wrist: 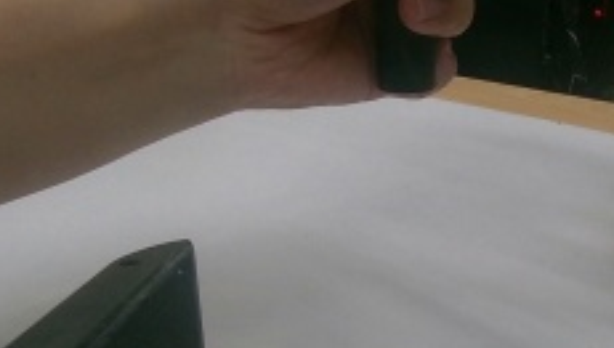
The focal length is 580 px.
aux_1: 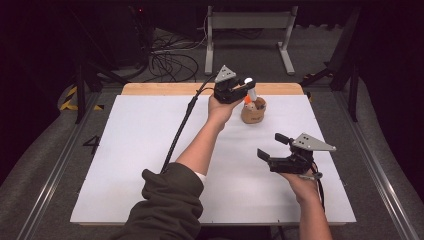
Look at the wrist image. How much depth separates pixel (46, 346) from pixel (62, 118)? About 14.2 centimetres.
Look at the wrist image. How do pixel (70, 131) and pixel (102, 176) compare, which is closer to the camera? The nearer one is pixel (70, 131).
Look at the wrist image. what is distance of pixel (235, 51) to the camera It's about 21.1 centimetres away.
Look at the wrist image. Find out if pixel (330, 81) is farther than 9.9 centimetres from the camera yep
